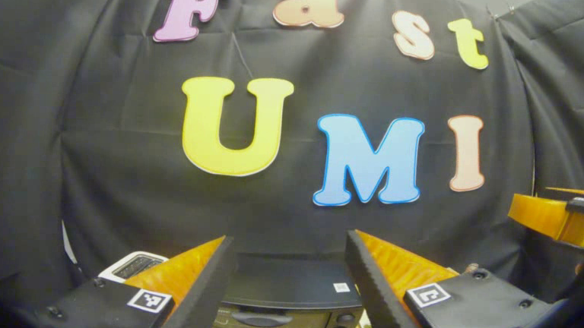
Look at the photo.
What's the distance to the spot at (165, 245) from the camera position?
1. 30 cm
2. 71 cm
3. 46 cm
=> 2
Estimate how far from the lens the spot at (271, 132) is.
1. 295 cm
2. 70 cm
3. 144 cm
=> 2
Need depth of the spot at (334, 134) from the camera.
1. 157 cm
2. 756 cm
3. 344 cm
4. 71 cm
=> 4
